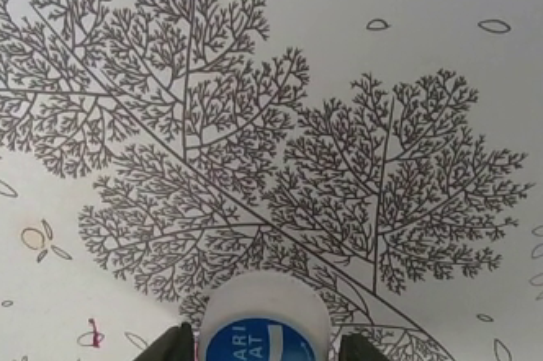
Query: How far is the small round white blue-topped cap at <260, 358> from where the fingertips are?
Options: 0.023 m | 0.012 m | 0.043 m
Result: 0.012 m
